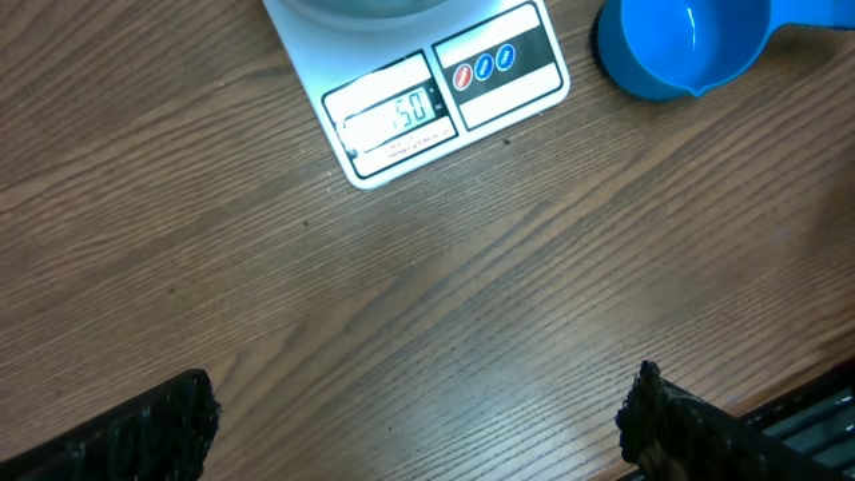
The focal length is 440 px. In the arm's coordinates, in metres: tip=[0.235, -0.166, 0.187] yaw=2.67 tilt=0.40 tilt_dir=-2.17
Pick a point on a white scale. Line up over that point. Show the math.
White scale: at (422, 80)
Going straight down, the gripper lands at: (411, 275)
Error right in the image ≈ 0.005 m
Error up in the image ≈ 0.122 m
Image right, in the arm's axes = (cos(yaw), sin(yaw)) = (cos(2.67), sin(2.67)) = (-0.891, 0.454)
Image up, in the arm's axes = (-sin(yaw), cos(yaw)) = (-0.454, -0.891)
Move = error right · image right + error up · image up = 0.005 · (-0.891, 0.454) + 0.122 · (-0.454, -0.891) = (-0.060, -0.106) m
New position = tip + move = (0.235, -0.166) + (-0.060, -0.106) = (0.175, -0.272) m
Length of the move = √((-0.060)² + (-0.106)²) = 0.122 m
Lined up already (within 0.02 m)? 0.122 ≥ 0.02, so no
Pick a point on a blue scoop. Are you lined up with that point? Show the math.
Blue scoop: at (681, 46)
Going straight down, the gripper lands at: (411, 275)
Error right in the image ≈ 0.175 m
Error up in the image ≈ 0.152 m
Image right, in the arm's axes = (cos(yaw), sin(yaw)) = (cos(2.67), sin(2.67)) = (-0.891, 0.454)
Image up, in the arm's axes = (-sin(yaw), cos(yaw)) = (-0.454, -0.891)
Move = error right · image right + error up · image up = 0.175 · (-0.891, 0.454) + 0.152 · (-0.454, -0.891) = (-0.225, -0.056) m
New position = tip + move = (0.235, -0.166) + (-0.225, -0.056) = (0.010, -0.222) m
Length of the move = √((-0.225)² + (-0.056)²) = 0.232 m
Lined up (within 0.02 m)? 0.232 ≥ 0.02, so no
